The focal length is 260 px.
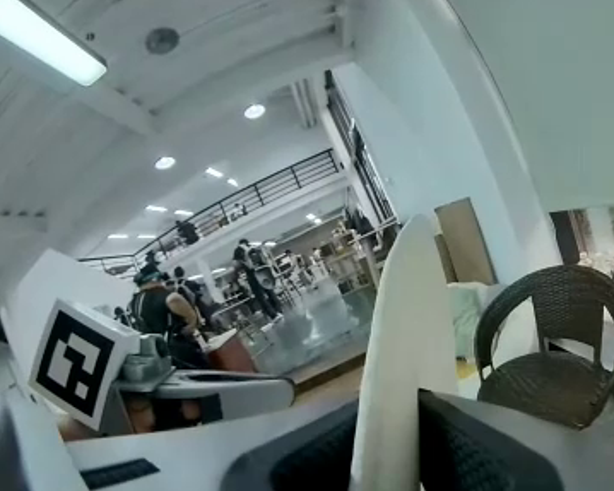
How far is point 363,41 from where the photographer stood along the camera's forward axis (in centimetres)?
191.7

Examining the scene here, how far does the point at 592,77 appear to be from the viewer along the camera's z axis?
433 mm

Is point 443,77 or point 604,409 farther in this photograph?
point 443,77

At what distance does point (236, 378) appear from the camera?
21.8cm

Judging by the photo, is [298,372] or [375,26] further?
[298,372]

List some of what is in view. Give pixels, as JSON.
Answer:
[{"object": "chair", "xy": [554, 349]}, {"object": "cushion", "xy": [392, 401]}]

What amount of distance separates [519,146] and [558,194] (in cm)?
33.0

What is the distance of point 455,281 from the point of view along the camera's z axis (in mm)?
2049

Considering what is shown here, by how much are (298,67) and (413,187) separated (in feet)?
5.23

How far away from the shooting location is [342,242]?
13.318 ft

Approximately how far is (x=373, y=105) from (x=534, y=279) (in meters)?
2.37

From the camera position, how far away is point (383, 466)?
7.1 cm

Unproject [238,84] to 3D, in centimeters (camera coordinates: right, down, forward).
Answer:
(-71.6, -148.4, 234.1)

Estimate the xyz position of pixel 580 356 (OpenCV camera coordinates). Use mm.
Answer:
(902, 391, 499)

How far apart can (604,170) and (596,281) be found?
46.8cm

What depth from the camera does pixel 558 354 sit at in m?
0.58

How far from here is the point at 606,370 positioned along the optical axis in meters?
0.38

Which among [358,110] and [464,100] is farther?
[358,110]
